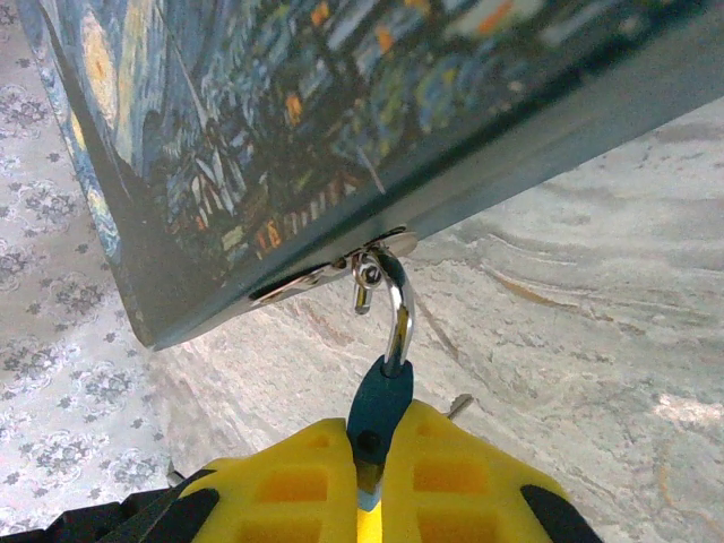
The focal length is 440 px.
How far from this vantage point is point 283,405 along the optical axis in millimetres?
250

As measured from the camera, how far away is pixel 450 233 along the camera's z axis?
0.131 meters

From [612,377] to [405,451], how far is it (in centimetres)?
6.2

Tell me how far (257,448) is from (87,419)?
1.055ft

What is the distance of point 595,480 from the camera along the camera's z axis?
11.6 centimetres

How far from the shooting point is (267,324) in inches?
9.37

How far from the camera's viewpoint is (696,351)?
9.1 cm

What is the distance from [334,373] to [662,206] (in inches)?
5.77

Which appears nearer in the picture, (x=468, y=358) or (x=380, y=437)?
(x=380, y=437)

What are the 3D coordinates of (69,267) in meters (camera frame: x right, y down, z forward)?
(-0.341, -0.004, 0.506)

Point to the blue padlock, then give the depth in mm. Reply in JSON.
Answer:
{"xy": [379, 401], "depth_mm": 88}

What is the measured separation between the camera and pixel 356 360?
0.184m

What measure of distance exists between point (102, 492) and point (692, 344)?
0.605 metres

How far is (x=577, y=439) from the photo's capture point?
11.7 cm

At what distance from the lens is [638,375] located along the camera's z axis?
0.332 ft

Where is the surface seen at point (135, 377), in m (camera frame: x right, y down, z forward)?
(-0.280, 0.130, 0.537)

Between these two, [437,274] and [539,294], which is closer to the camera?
[539,294]

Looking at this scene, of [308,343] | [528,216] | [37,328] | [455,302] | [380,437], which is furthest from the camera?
[37,328]
